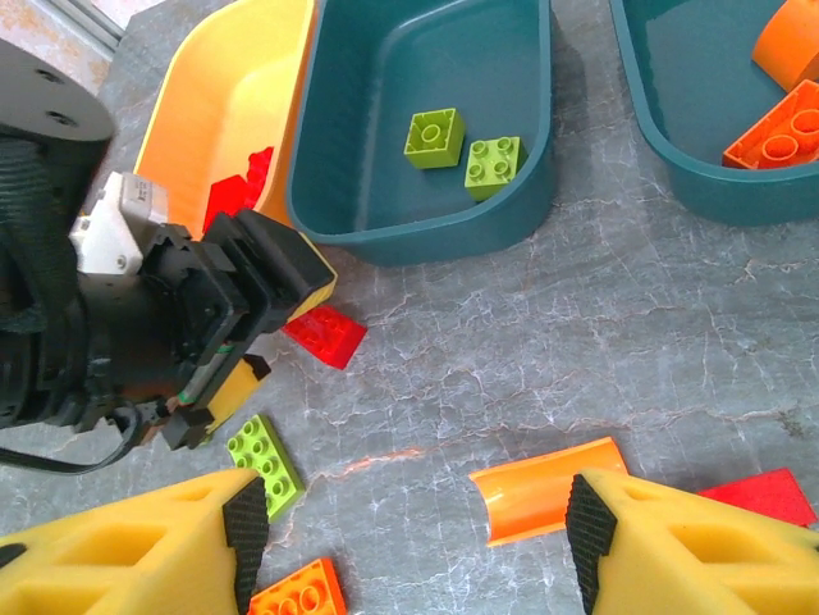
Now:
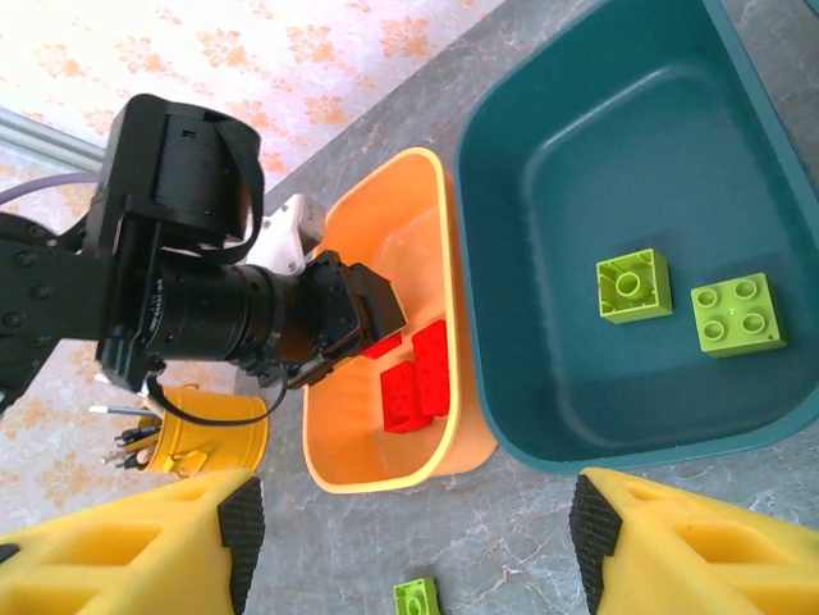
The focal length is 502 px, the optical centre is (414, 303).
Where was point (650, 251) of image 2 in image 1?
[453, 110]
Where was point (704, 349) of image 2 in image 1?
[466, 185]
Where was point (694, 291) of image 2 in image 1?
[473, 143]
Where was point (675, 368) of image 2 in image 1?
[446, 205]
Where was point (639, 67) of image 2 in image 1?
out of view
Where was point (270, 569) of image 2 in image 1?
hidden
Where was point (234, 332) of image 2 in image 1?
moved
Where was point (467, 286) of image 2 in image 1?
[303, 101]
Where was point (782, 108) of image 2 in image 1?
[571, 33]
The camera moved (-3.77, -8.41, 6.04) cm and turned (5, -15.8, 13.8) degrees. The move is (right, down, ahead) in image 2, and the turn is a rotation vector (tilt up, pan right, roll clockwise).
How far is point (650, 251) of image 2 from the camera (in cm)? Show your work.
Match in image 1: (453, 110)
Lens distortion: small
Without the rotation = (453, 110) rotated by (-5, 15.8, -13.8) degrees = (550, 130)
Parallax in y = 130 - 251 = -121 px
Pixels from centre = 130 - 303 = -173 px
Depth = (focal length * move down - pixels from centre * move ahead) / parallax = (502 * (-8.41) - (-173) * 6.04) / (-121) = (-4221.82 - (-1044.92)) / (-121) = -3176.9 / (-121) = 26.3 cm
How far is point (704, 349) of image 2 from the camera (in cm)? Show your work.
Match in image 1: (466, 185)
Lens distortion: small
Without the rotation = (466, 185) rotated by (-5, 15.8, -13.8) degrees = (583, 198)
Parallax in y = 198 - 349 = -151 px
Pixels from centre = 198 - 303 = -105 px
Depth = (focal length * move down - pixels from centre * move ahead) / parallax = (502 * (-8.41) - (-105) * 6.04) / (-151) = (-4221.82 - (-634.2)) / (-151) = -3587.62 / (-151) = 23.8 cm
